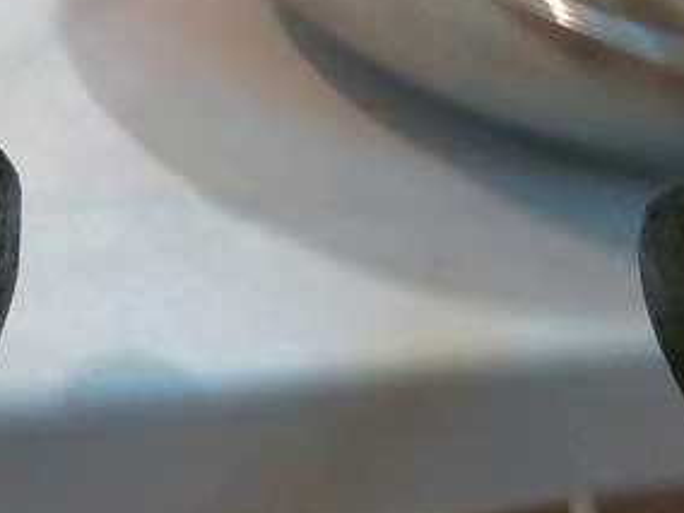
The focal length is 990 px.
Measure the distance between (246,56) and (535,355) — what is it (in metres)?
0.083

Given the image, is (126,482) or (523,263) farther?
(523,263)

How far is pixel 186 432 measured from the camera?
5.34 inches

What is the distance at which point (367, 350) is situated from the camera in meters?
0.142

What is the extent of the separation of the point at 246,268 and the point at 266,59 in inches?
2.42

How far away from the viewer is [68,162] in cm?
15.8

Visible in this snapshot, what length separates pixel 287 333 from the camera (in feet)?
0.460

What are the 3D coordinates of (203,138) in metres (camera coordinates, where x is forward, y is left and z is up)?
(0.171, 0.024, 0.021)

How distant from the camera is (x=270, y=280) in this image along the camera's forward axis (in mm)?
147

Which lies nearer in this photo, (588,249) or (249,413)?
(249,413)

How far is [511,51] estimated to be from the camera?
0.531 feet

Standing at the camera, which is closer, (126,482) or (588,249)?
(126,482)

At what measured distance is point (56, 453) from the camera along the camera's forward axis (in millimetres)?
130

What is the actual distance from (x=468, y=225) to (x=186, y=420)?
6.0cm

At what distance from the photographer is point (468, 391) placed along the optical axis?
15.1cm

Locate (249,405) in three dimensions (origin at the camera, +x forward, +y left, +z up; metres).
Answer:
(0.136, 0.013, -0.020)

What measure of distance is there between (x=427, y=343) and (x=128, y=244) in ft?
0.152

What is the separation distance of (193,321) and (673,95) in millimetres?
85

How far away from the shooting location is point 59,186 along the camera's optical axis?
0.502 feet

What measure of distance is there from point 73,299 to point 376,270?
4.6cm

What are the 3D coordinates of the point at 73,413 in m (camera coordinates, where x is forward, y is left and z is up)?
(0.126, 0.034, -0.020)
